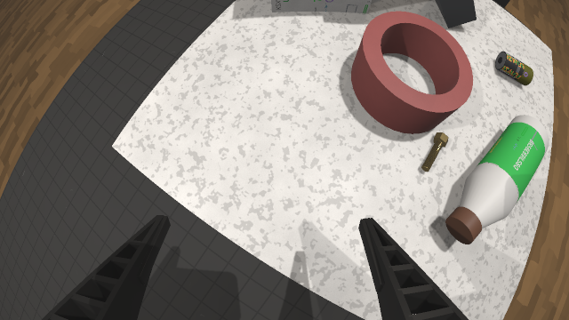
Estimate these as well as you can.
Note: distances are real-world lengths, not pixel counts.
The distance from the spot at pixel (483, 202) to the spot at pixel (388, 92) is 11.5 centimeters.
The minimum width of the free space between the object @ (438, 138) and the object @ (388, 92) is 0.5 centimeters.
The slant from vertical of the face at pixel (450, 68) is 0 deg.
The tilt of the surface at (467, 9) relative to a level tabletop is 90 deg.
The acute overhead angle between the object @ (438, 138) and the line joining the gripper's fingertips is 52 deg.
